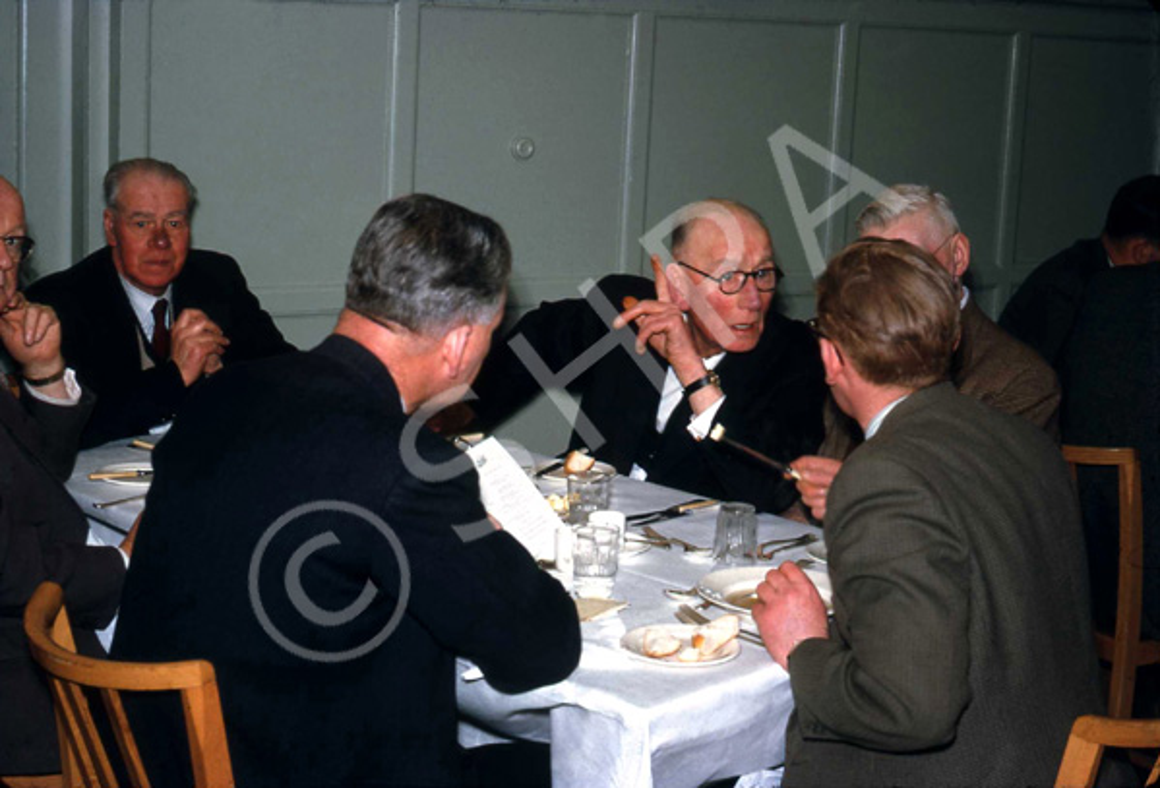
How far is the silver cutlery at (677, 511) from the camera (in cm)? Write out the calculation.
Opposite edges: (628, 522), (717, 501)
True span ≈ 19.2 cm
Span in pixels = √((717 - 628)² + (522 - 501)²) = 91 px
Focal length ≈ 1320 px
Distance from the camera = focal length × true span / span in pixels = 1320 × 19.2 / 91 = 278.5 cm
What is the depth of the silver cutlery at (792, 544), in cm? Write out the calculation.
Opposite edges: (757, 555), (818, 537)
True span ≈ 12.3 cm
Span in pixels = √((818 - 757)² + (555 - 537)²) = 64 px
Distance from the camera = focal length × true span / span in pixels = 1320 × 12.3 / 64 = 253.7 cm
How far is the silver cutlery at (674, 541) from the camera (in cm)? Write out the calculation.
Opposite edges: (642, 528), (705, 551)
True span ≈ 13.1 cm
Span in pixels = √((705 - 642)² + (551 - 528)²) = 67 px
Distance from the camera = focal length × true span / span in pixels = 1320 × 13.1 / 67 = 258.1 cm
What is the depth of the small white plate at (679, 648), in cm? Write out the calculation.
Opposite edges: (621, 644), (738, 644)
True span ≈ 17.3 cm
Span in pixels = 738 - 621 = 117 px
Distance from the camera = focal length × true span / span in pixels = 1320 × 17.3 / 117 = 195.2 cm
